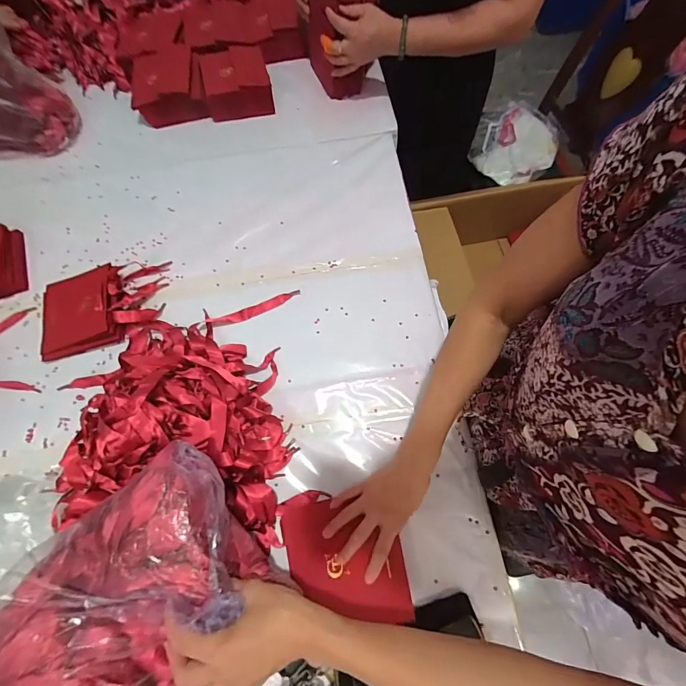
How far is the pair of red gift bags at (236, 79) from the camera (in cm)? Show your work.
Edge pixels: (231, 46), (244, 118)
Actual span ≈ 17.2 cm
Apparent span = √((244 - 231)² + (118 - 46)²) = 73 px
Focal length ≈ 350 px
Distance = focal length · actual span / apparent span = 350 · 17.2 / 73 = 82.5 cm
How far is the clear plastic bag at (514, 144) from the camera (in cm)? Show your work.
Edge pixels: (472, 143), (558, 143)
Actual span ≈ 27.9 cm
Apparent span = 558 - 472 = 86 px
Distance = focal length · actual span / apparent span = 350 · 27.9 / 86 = 113.5 cm
